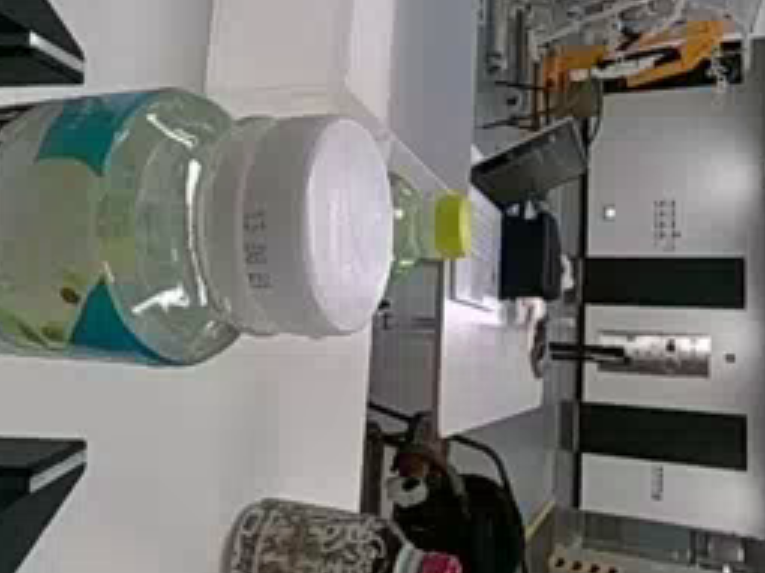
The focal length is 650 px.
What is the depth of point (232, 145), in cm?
11.5
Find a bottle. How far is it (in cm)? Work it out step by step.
Pixel: (121, 226)
Opposite edges: (111, 97), (111, 358)
Span in the image = 358 - 97 = 261 px
Real span ~ 4.8 cm
Distance from the camera = focal length * real span / span in the image = 650 * 4.8 / 261 = 12.0 cm
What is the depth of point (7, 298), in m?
0.119
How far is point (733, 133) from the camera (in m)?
6.172
